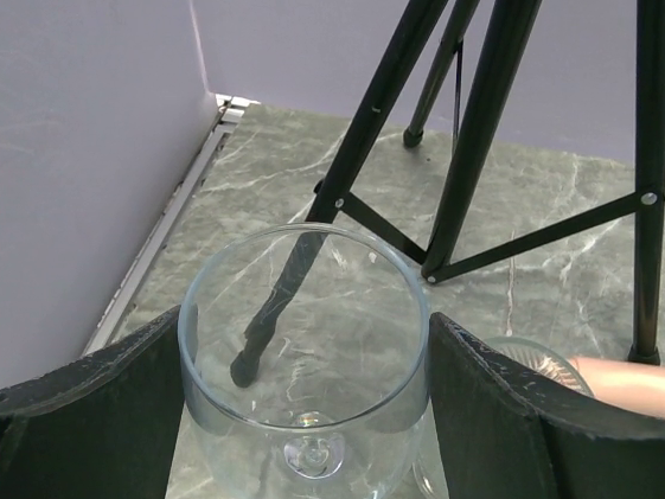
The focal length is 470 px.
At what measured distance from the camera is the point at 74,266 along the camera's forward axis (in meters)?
0.340

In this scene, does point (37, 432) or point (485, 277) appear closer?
point (37, 432)

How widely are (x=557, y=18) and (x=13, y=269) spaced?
44.8 centimetres

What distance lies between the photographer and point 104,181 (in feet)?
1.189

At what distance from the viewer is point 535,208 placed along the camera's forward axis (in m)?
0.419

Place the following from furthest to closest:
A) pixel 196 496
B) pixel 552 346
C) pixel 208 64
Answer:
1. pixel 208 64
2. pixel 552 346
3. pixel 196 496

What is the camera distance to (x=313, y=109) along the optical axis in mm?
504

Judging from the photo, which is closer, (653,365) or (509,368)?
(509,368)

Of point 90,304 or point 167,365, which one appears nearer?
point 167,365

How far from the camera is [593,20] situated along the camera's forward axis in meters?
0.383

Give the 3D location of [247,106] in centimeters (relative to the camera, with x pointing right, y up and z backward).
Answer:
(-9.2, 15.5, -50.8)

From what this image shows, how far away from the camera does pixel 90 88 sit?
331 millimetres

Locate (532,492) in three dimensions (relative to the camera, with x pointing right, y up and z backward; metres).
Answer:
(0.032, -0.039, -0.072)

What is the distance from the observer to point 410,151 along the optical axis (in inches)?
18.21

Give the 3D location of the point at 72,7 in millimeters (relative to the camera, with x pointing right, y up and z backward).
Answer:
(-168, 157, -303)

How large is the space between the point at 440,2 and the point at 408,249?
7.17 inches

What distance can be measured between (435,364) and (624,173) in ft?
1.350

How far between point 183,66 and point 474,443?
45.5 cm

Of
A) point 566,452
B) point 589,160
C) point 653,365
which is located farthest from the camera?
point 589,160

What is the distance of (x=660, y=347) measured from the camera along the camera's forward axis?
335 millimetres

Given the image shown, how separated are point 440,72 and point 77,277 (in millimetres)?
308

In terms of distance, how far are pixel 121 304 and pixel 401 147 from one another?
29.4 centimetres

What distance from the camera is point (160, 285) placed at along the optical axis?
0.363 m
